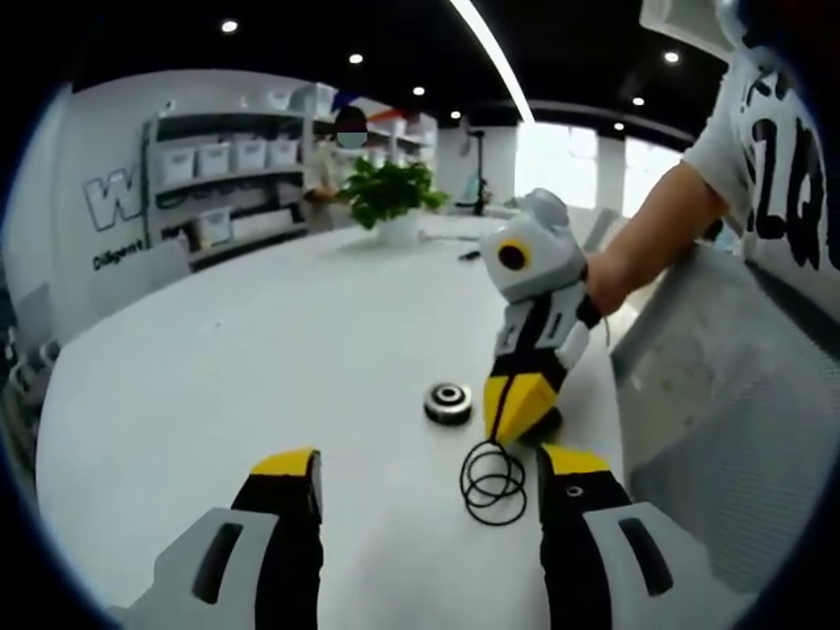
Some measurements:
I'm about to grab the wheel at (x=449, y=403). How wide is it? Best guess: 4.0 centimeters.
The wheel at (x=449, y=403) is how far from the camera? Approximately 23.0 centimeters.
